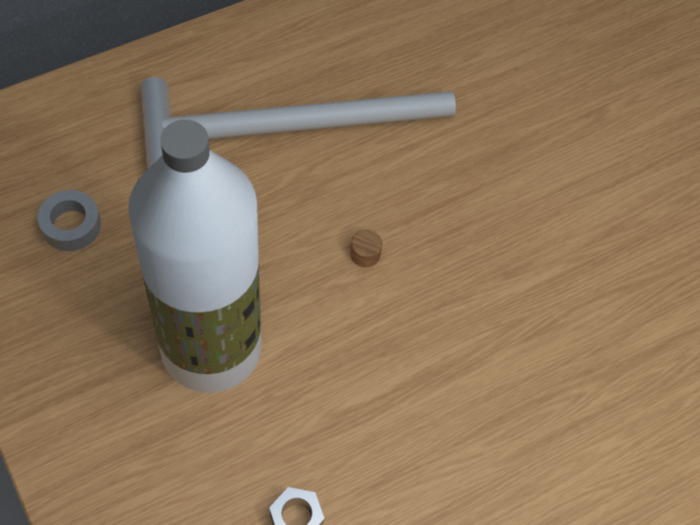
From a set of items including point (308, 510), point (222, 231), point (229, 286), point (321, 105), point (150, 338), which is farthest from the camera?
point (321, 105)

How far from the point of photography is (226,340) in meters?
0.851

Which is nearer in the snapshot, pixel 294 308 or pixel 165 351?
pixel 165 351

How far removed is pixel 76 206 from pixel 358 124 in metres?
0.280

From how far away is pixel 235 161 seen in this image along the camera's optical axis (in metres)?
1.050

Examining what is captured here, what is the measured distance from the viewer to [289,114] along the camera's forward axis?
41.35 inches

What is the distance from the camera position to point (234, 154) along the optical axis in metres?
1.054

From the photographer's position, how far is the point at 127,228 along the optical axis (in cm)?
100.7

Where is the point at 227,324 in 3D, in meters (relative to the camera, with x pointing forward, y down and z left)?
(0.828, 0.047, 0.093)

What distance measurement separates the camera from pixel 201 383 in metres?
0.916

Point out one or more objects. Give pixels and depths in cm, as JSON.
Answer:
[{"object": "cylinder", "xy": [366, 248], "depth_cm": 98.6}, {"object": "hammer", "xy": [286, 115], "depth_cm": 105.0}]

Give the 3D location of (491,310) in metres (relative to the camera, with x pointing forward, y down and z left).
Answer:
(0.988, 0.043, -0.129)

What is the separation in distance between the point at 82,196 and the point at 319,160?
22.6 centimetres

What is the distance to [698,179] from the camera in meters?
1.071

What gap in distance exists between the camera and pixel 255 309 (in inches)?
33.84

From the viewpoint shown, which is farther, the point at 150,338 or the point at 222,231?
the point at 150,338

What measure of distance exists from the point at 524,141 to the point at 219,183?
45.5 centimetres

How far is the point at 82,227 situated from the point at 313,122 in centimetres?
24.2
